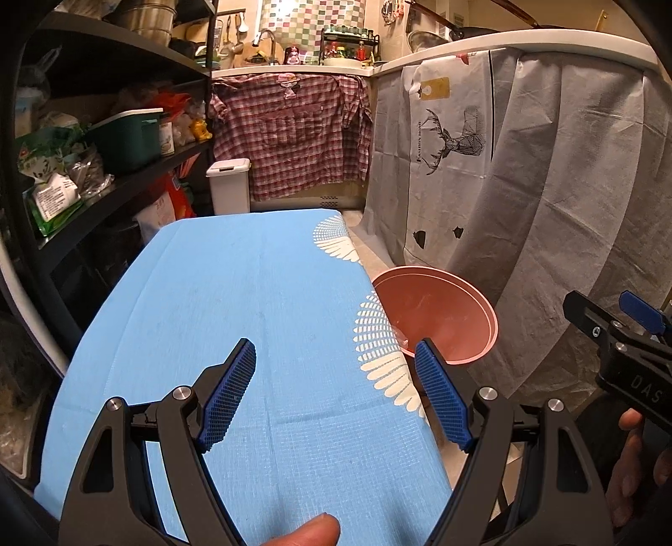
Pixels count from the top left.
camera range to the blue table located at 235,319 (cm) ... 33
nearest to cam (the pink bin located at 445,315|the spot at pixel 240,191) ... pink bin located at 445,315
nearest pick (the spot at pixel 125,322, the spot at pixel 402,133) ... spot at pixel 125,322
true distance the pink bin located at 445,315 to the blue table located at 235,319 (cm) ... 43
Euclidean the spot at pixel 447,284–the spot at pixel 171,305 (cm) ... 52
